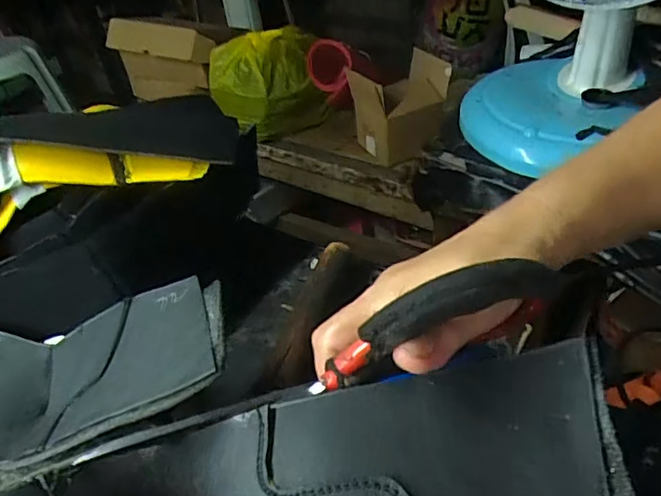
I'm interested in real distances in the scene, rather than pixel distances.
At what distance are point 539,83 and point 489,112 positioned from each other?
0.100 meters

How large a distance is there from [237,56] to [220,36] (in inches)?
5.87

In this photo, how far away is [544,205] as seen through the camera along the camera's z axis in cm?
25.3

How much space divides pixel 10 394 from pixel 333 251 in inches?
9.73

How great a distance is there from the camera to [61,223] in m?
0.370

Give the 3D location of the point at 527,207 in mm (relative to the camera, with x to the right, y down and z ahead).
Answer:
(94, -19, 254)

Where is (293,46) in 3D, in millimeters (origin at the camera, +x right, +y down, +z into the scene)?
(-80, -437, 1150)

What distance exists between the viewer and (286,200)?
52.19 inches

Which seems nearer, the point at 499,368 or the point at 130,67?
the point at 499,368

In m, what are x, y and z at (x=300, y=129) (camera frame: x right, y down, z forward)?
(-0.065, -0.256, 1.146)

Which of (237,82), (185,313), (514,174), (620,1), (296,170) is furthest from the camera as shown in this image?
(296,170)

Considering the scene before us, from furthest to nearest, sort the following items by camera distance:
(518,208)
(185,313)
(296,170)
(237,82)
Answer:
1. (296,170)
2. (237,82)
3. (185,313)
4. (518,208)

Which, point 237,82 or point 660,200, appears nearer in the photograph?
point 660,200

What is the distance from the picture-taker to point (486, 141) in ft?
2.293

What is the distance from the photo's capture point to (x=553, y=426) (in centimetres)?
19.7

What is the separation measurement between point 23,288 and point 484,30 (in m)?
1.799

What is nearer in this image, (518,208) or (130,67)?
(518,208)

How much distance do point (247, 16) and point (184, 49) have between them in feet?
3.411

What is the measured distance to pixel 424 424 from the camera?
0.643 feet

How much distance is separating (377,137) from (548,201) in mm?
794

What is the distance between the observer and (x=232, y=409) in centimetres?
20.6

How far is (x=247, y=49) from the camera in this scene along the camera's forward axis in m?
1.084

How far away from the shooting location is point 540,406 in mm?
200
